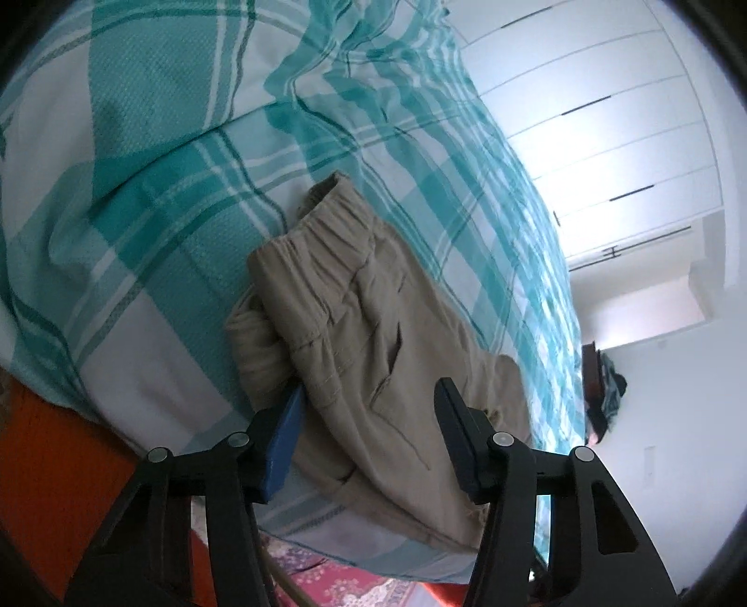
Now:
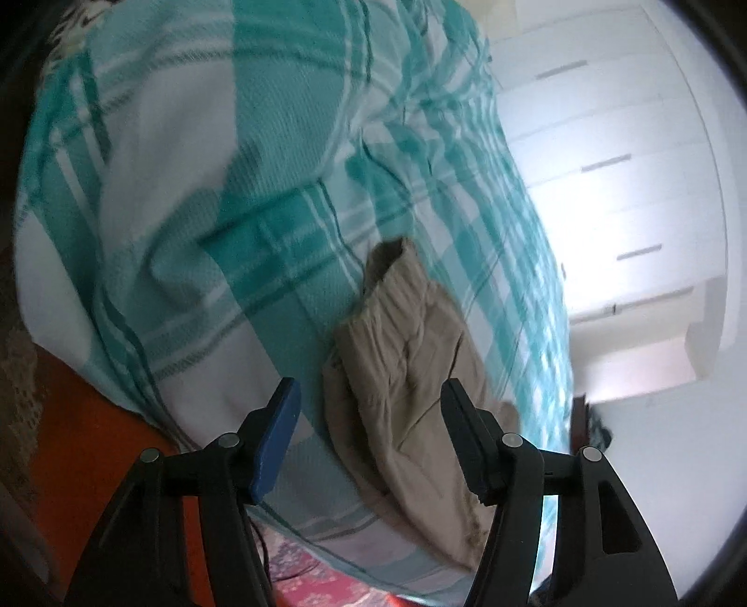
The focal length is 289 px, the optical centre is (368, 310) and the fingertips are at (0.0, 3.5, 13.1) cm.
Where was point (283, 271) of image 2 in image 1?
[168, 225]
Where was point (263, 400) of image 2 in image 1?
[174, 376]
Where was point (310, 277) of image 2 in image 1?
[198, 226]
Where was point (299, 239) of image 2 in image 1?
[186, 189]
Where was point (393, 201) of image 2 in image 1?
[332, 146]
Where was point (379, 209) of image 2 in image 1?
[312, 155]
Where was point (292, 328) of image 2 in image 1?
[186, 287]
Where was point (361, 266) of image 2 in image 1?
[277, 210]
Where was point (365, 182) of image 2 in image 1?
[292, 130]
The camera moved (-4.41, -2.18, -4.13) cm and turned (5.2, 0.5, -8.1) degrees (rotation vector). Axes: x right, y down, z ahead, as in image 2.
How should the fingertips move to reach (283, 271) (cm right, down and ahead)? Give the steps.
Match in image 1: (168, 225)
Lens distortion: too large to triangulate
Depth by eye ≈ 15.9 cm
Right of the camera ≈ -4.9 cm
Down from the camera ≈ -2.2 cm
From the fingertips = (right, down, depth) - fingertips = (-4.9, -2.2, 15.9) - (0.0, 3.5, 13.1) = (-4.9, -5.7, 2.8) cm
Between the fingers? no
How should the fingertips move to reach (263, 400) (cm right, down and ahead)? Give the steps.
Match in image 1: (174, 376)
Lens distortion: too large to triangulate
Depth by eye ≈ 14.2 cm
Right of the camera ≈ -5.7 cm
Down from the camera ≈ 4.9 cm
From the fingertips = (right, down, depth) - fingertips = (-5.7, 4.9, 14.2) - (0.0, 3.5, 13.1) = (-5.7, 1.4, 1.1) cm
Between the fingers? no
